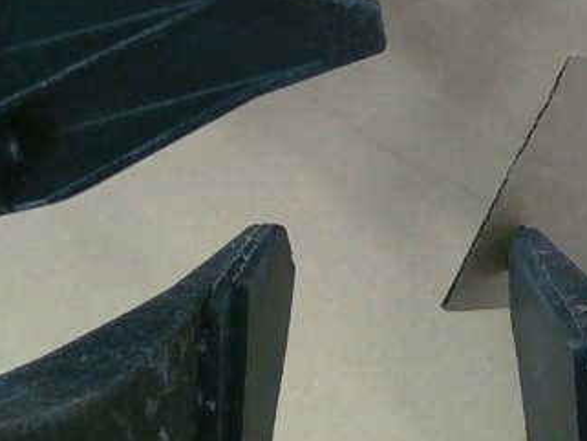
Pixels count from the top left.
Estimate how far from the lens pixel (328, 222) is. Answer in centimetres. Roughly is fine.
24 centimetres

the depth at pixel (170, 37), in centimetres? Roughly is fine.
15 centimetres

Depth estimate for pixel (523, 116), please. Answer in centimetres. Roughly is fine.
19 centimetres

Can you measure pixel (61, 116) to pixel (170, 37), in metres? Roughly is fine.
0.03 metres

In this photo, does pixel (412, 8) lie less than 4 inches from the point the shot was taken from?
Nope

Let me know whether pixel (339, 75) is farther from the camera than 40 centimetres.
Nope

